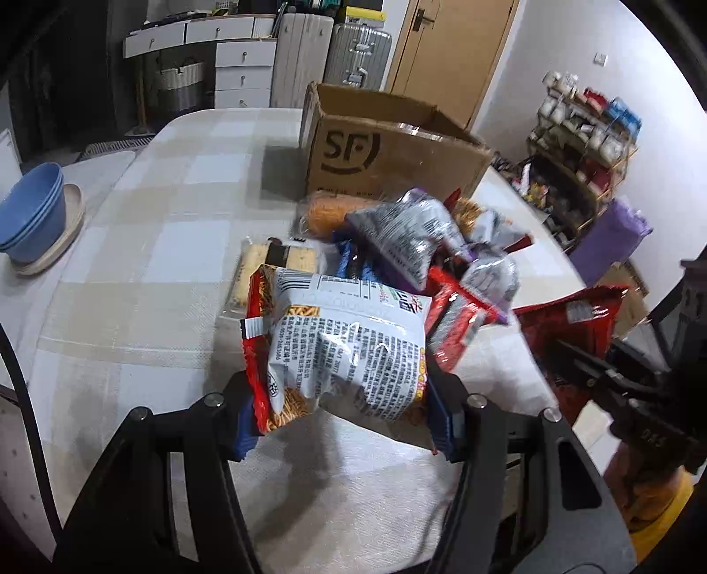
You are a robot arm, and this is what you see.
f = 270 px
- Does the gap between the lens and the orange roll at pixel (x=332, y=212) exceed 10 centimeters? (yes/no)
- Yes.
- Report the point-to-point distance between the point at (x=138, y=128) and the checked tablecloth at pixel (x=146, y=247).
- The vector from the point at (x=138, y=128) to the checked tablecloth at pixel (x=146, y=247) has a length of 196.4 centimeters.
- Not the pixel distance, the real one: how far is the point at (x=393, y=334) from the silver-and-red snack bag at pixel (x=348, y=353)?
- The estimated distance from the silver-and-red snack bag at pixel (x=348, y=353) to the point at (x=393, y=334) is 1.8 centimeters.
- Which one is more distant from the lens: the open cardboard box at pixel (x=389, y=154) or the silver-and-red snack bag at pixel (x=348, y=353)?
- When the open cardboard box at pixel (x=389, y=154) and the silver-and-red snack bag at pixel (x=348, y=353) are compared by camera distance, the farther is the open cardboard box.
- Seen from the camera, which is farther off, the checked tablecloth at pixel (x=146, y=247) or the point at (x=322, y=511)?
- Between the point at (x=322, y=511) and the checked tablecloth at pixel (x=146, y=247), the one that lies farther from the camera is the checked tablecloth at pixel (x=146, y=247).
- For this image, determine the depth of the blue packet at pixel (x=353, y=264).
- From where the picture was taken, the blue packet at pixel (x=353, y=264) is about 21.8 centimeters away.
